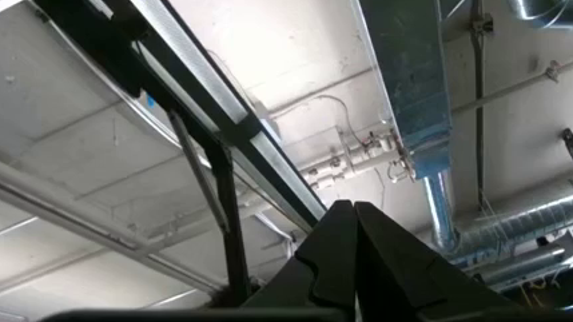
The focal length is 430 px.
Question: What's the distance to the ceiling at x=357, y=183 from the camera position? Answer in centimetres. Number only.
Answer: 343.8

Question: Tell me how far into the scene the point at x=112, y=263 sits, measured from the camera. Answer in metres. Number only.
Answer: 3.538

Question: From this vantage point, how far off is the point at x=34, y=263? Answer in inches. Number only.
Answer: 132.3

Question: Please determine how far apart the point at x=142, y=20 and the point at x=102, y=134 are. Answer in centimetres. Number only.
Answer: 203.6

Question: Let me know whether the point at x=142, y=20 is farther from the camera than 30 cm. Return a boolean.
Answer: true

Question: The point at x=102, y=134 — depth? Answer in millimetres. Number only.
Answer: 2574

